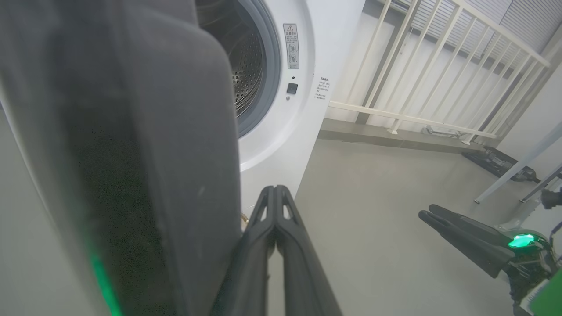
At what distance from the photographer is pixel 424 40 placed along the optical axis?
1277 mm

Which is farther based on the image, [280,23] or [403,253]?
[403,253]

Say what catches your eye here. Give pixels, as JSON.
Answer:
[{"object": "washing machine door", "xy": [132, 154]}]

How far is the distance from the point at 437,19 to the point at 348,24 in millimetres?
1236

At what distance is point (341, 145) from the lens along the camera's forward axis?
1436mm

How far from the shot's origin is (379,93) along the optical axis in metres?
1.454

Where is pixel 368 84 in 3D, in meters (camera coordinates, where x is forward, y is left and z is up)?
(1.435, -0.588, 0.440)

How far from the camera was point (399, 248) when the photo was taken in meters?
0.778

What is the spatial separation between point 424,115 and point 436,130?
10.20 inches

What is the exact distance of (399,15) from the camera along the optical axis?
47.12 inches

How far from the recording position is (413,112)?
1570 mm

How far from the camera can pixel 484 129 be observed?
5.976 feet

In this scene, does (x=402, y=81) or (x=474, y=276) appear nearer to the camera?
(x=474, y=276)

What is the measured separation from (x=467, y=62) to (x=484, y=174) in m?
0.824

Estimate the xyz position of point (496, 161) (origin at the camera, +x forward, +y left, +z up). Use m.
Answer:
(1.683, -1.737, -0.073)

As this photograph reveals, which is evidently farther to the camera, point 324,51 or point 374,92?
point 374,92

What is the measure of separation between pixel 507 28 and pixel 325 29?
1.935m

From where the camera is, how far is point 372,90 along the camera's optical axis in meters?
1.450
